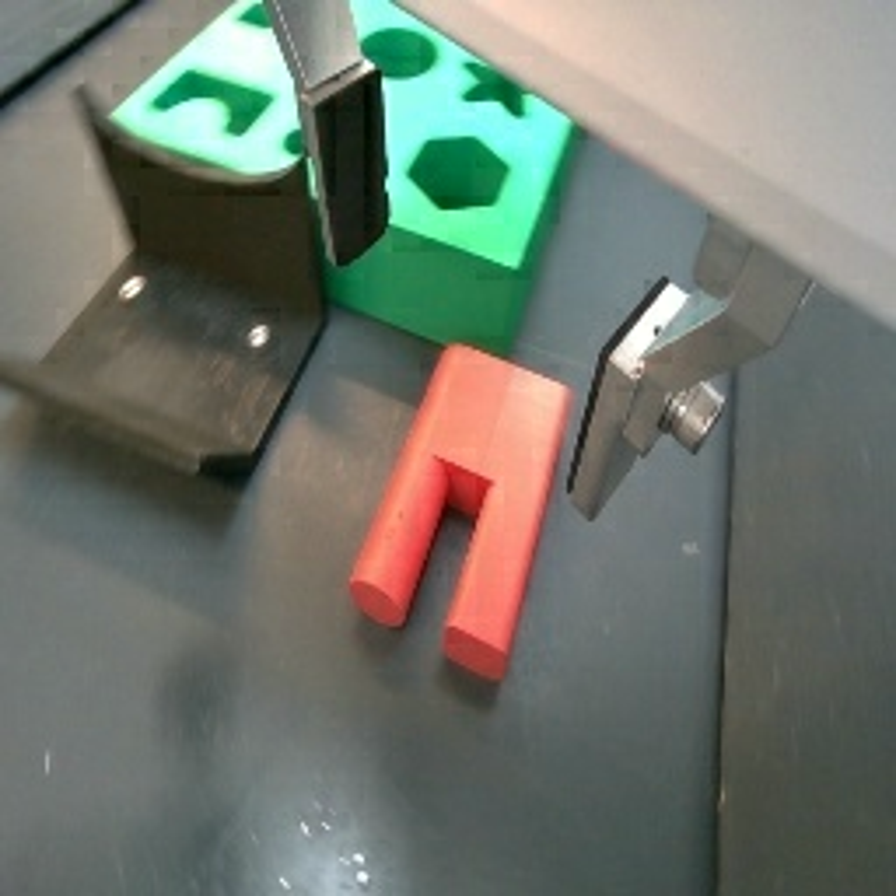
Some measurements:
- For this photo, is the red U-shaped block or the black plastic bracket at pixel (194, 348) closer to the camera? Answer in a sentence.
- The red U-shaped block is nearer.
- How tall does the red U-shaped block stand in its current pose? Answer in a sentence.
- It's 2.4 centimeters tall.
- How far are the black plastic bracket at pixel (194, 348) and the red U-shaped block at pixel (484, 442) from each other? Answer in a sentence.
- I'd say 15.2 centimeters.
